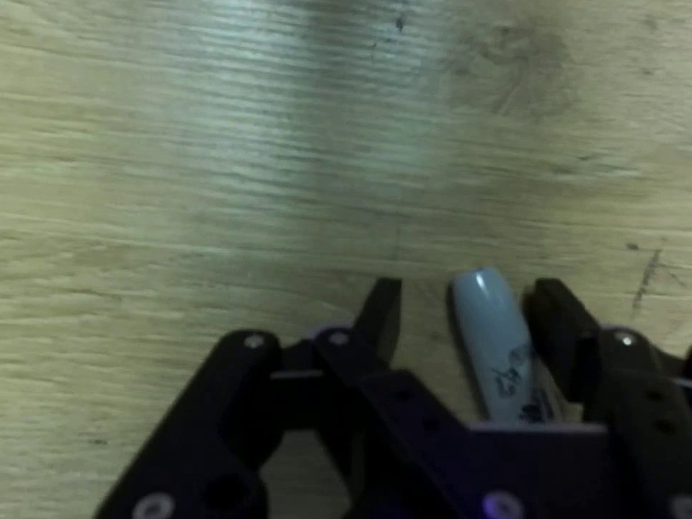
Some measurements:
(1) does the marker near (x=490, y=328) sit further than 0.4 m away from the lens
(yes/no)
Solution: No
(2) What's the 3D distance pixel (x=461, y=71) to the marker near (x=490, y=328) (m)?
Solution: 0.087 m
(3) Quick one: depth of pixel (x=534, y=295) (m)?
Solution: 0.166 m
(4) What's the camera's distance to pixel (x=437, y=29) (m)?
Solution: 0.179 m
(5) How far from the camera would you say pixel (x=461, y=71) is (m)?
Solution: 0.179 m
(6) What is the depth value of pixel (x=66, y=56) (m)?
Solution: 0.170 m
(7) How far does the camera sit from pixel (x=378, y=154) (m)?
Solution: 0.176 m
